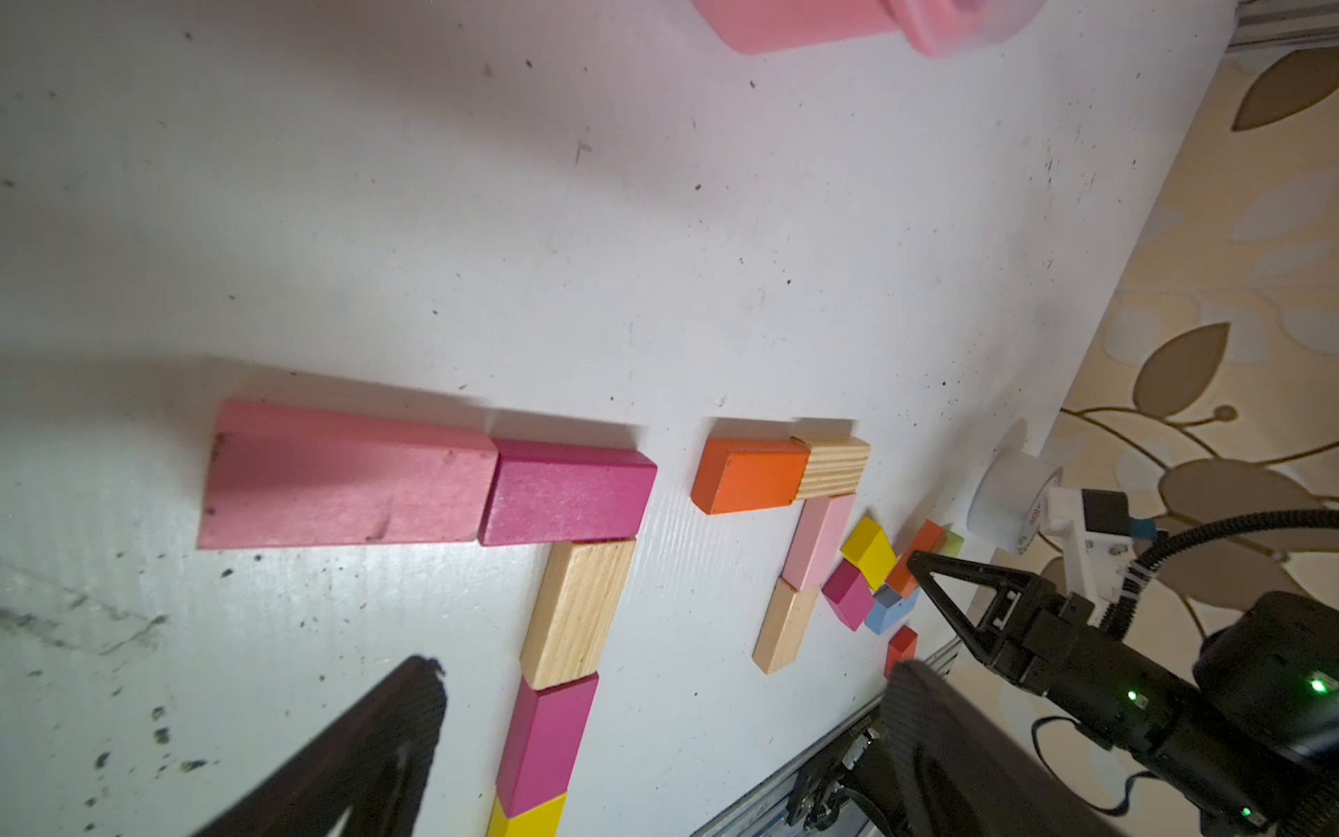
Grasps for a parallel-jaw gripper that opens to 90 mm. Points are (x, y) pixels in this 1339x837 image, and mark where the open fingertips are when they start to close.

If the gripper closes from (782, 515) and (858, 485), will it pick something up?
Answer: Yes

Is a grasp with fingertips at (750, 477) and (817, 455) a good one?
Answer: No

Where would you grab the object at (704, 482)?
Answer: [[773, 513], [799, 414]]

